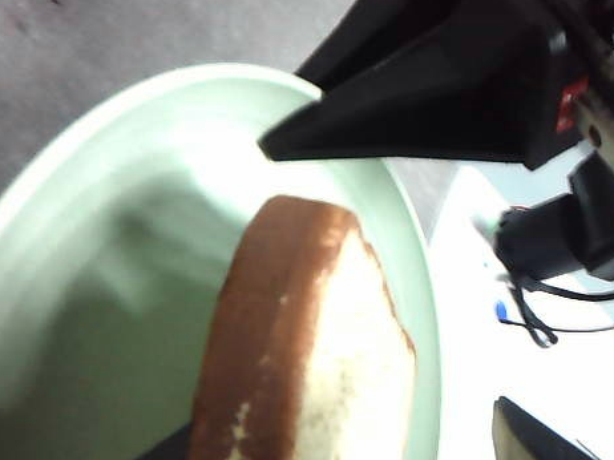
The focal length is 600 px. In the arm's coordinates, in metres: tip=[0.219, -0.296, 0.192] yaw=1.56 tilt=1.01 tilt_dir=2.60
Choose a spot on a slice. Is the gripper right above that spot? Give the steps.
Slice: pixel (342, 430)
Spot straight below the gripper: (369, 415)
Offset right in the image: about -0.019 m
Offset up in the image: about -0.007 m
Image right, in the arm's axes = (cos(yaw), sin(yaw)) = (cos(1.56), sin(1.56)) = (0.011, 1.000)
Image up, in the arm's axes = (-sin(yaw), cos(yaw)) = (-1.000, 0.011)
Move = offset right * image right + offset up * image up = -0.019 * (0.011, 1.000) + (-0.007) * (-1.000, 0.011) = (0.007, -0.019) m
Target = tip + move = (0.219, -0.296) + (0.007, -0.019) = (0.226, -0.315) m
Distance to move = sqrt(0.007^2 + (-0.019)^2) = 0.02025 m
Lined up (within 0.02 m)? 0.02025 >= 0.02, so no
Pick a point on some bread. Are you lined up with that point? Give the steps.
Bread: pixel (301, 402)
Spot straight below the gripper: (369, 415)
Offset right in the image: about -0.033 m
Offset up in the image: about -0.006 m (measured in the arm's xy plane; from this camera angle, the point appears above the landing spot)
Image right, in the arm's axes = (cos(yaw), sin(yaw)) = (cos(1.56), sin(1.56)) = (0.011, 1.000)
Image up, in the arm's axes = (-sin(yaw), cos(yaw)) = (-1.000, 0.011)
Move = offset right * image right + offset up * image up = -0.033 * (0.011, 1.000) + (-0.006) * (-1.000, 0.011) = (0.006, -0.033) m
Target = tip + move = (0.219, -0.296) + (0.006, -0.033) = (0.225, -0.329) m
Distance to move = sqrt(0.006^2 + (-0.033)^2) = 0.034 m
Lined up (within 0.02 m)? 0.034 >= 0.02, so no
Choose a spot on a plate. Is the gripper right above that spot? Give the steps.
Plate: pixel (88, 283)
Spot straight below the gripper: (369, 415)
Offset right in the image: about -0.048 m
Offset up in the image: about 0.031 m
Image right, in the arm's axes = (cos(yaw), sin(yaw)) = (cos(1.56), sin(1.56)) = (0.011, 1.000)
Image up, in the arm's axes = (-sin(yaw), cos(yaw)) = (-1.000, 0.011)
Move = offset right * image right + offset up * image up = -0.048 * (0.011, 1.000) + 0.031 * (-1.000, 0.011) = (-0.032, -0.048) m
Target = tip + move = (0.219, -0.296) + (-0.032, -0.048) = (0.187, -0.344) m
Distance to move = sqrt((-0.032)^2 + (-0.048)^2) = 0.058 m
Lined up (within 0.02 m)? 0.058 >= 0.02, so no
